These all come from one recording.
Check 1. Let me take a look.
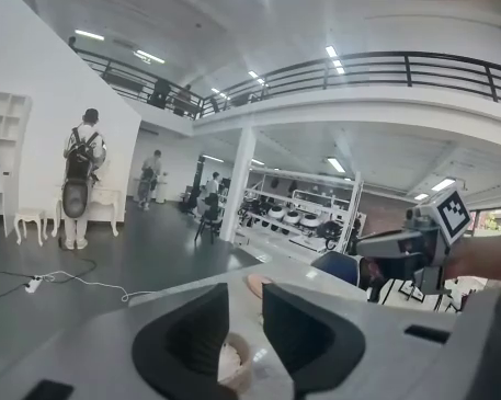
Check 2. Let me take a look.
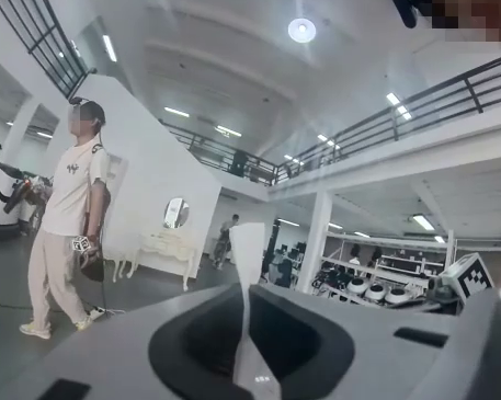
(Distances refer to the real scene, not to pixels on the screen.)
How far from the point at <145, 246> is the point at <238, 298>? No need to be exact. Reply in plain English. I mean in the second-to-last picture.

The segment joining the point at <238, 298> and the point at <145, 246> has a length of 225 centimeters.

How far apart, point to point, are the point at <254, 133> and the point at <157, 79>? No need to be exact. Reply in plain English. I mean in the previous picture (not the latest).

The actual distance between the point at <254, 133> and the point at <157, 79> is close to 345 centimeters.

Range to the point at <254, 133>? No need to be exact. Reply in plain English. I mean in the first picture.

The camera is separated from the point at <254, 133> by 325 centimeters.

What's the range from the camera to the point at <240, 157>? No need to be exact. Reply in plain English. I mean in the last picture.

Seen from the camera, the point at <240, 157> lies at a depth of 547 centimeters.

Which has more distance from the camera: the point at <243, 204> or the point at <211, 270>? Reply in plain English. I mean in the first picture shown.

Checking the point at <211, 270> against the point at <243, 204>, the farther from the camera turns out to be the point at <243, 204>.

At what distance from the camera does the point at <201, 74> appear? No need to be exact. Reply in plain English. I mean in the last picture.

The z-distance from the camera to the point at <201, 74> is 490 centimeters.

